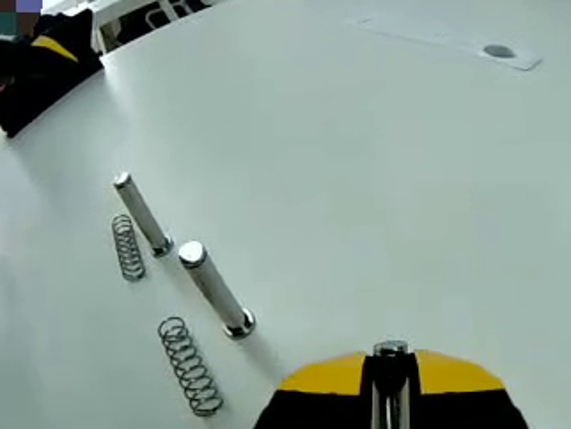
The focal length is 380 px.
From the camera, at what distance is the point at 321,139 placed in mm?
283

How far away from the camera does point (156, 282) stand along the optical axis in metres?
0.217

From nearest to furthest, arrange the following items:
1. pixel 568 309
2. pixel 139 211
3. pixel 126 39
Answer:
1. pixel 568 309
2. pixel 139 211
3. pixel 126 39

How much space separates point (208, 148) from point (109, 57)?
1.758 feet

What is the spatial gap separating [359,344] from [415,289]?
0.040 m

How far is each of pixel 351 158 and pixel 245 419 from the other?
0.182 m

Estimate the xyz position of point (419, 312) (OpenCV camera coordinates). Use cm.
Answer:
(6.1, 4.8, 16.4)

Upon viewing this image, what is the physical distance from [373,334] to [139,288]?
141 millimetres

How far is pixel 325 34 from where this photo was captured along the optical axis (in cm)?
46.5

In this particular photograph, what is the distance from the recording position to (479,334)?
147 millimetres

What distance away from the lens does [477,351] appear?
142 millimetres

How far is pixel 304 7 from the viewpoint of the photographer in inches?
23.76

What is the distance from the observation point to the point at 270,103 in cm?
34.2

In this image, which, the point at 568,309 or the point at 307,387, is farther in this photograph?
the point at 568,309

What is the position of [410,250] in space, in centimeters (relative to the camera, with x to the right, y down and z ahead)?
(6.6, 2.0, 19.1)

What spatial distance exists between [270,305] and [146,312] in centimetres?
7.6

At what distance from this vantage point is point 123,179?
19.6cm

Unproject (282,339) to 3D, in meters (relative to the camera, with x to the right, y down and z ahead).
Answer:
(-0.004, 0.059, 0.173)

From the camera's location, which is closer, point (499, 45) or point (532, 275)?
point (532, 275)

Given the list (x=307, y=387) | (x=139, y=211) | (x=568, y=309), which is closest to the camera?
(x=307, y=387)

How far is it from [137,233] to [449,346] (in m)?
0.210

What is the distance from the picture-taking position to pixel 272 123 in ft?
1.035
